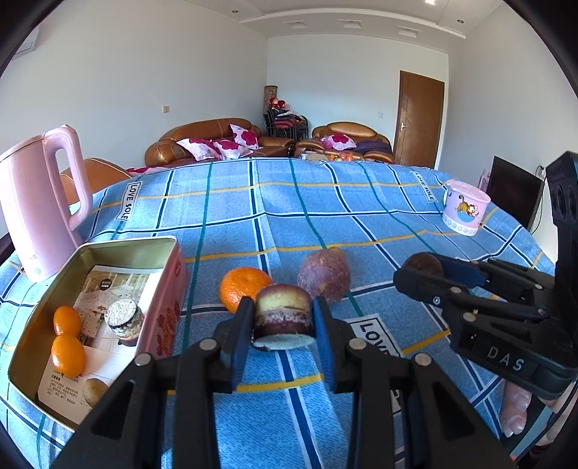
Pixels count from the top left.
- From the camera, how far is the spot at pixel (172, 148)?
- About 196.4 cm from the camera.
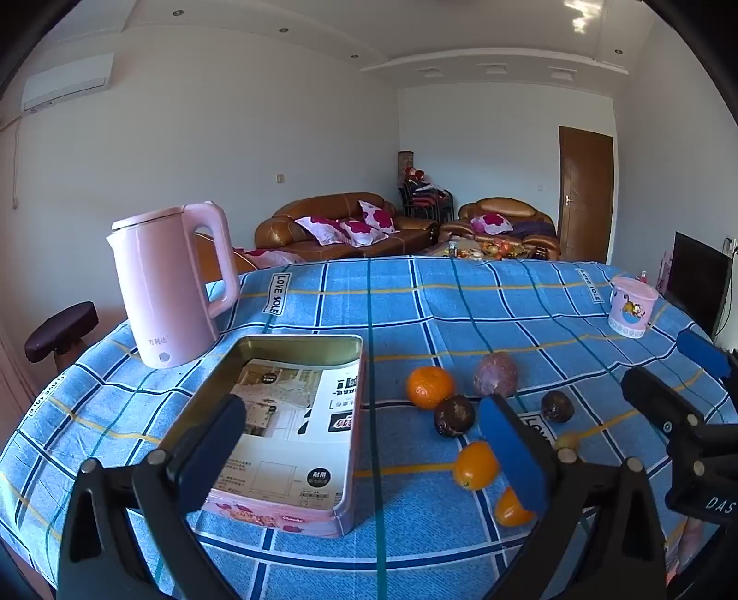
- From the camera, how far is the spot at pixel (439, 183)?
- About 399.5 cm from the camera.
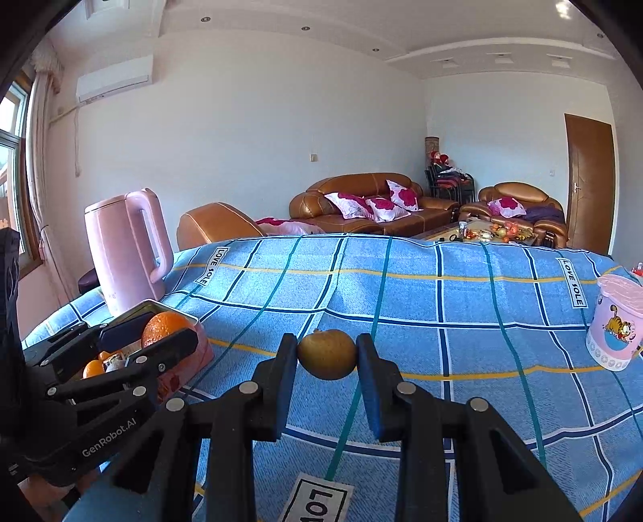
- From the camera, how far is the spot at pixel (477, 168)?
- About 319.0 cm from the camera.
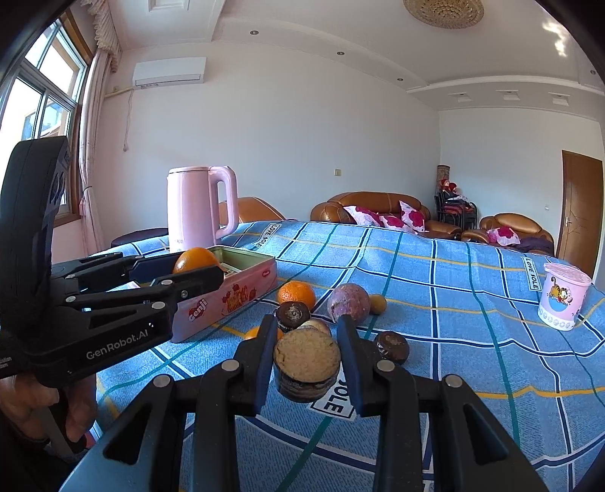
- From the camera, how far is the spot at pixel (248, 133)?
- About 221.0 cm from the camera.
